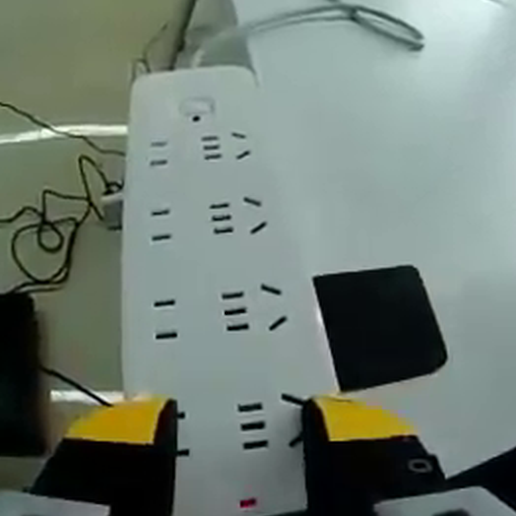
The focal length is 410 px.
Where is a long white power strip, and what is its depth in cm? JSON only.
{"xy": [223, 337], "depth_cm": 13.7}
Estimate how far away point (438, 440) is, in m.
0.129
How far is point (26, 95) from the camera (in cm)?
137.9
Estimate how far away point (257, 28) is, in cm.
30.1
